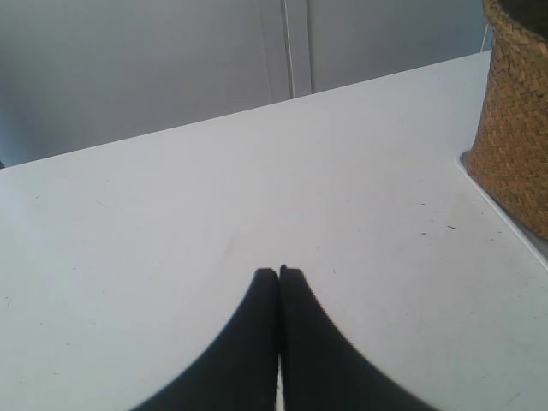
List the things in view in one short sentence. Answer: A white tabletop, a brown textured container, a grey panel behind and dark gripper fingers are in view.
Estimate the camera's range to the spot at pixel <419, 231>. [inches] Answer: 20
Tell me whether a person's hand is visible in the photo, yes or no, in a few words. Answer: No, none is visible.
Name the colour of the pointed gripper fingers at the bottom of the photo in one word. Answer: Black
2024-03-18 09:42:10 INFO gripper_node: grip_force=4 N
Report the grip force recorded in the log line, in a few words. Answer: 4 N
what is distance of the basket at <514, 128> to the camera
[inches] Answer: 16
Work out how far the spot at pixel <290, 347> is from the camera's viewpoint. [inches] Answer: 3
